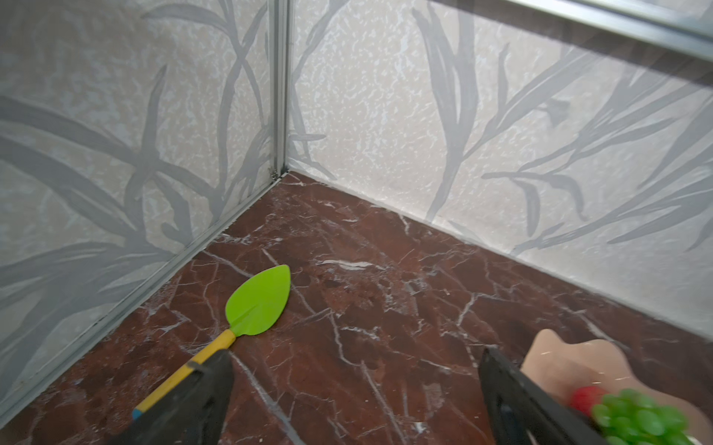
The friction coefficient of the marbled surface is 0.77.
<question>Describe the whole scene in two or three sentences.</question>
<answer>A reddish-brown marbled surface with pale veins is bordered by light panels with grey leaf patterns that meet at a metal-coloured corner post. A toy trowel with a green blade and yellow handle lies on the left, and a pink scalloped dish holding green, grape-like pieces and something red is at the lower right. Two dark, blurry gripper fingers reach in from the bottom edge.</answer>
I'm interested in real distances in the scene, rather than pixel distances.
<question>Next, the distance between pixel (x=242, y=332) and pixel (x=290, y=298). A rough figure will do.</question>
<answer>Around 75 mm, point to point.</answer>
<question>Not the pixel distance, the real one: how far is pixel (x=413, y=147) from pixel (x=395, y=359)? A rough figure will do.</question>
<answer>Approximately 375 mm.</answer>
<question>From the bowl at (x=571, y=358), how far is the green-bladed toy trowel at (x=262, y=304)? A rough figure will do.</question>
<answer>~432 mm</answer>
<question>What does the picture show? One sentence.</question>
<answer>A toy trowel and a pink scalloped dish holding green and red items sit on a dark marbled surface, seen past the dark fingers of a gripper.</answer>
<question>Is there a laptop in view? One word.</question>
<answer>No</answer>
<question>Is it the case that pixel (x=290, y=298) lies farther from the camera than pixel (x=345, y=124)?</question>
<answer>no</answer>
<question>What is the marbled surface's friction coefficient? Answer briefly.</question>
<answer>0.77</answer>
